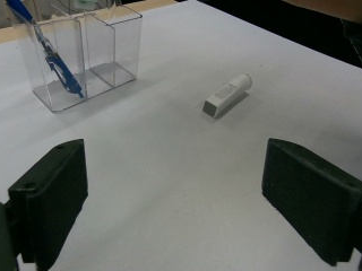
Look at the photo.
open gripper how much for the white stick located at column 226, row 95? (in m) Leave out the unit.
0.025
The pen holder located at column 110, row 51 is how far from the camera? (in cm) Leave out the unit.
27.9
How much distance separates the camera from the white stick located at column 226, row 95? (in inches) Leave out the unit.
12.1
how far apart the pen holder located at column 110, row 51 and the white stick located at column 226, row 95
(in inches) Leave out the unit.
5.9
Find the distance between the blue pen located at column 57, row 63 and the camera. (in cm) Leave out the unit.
24.2
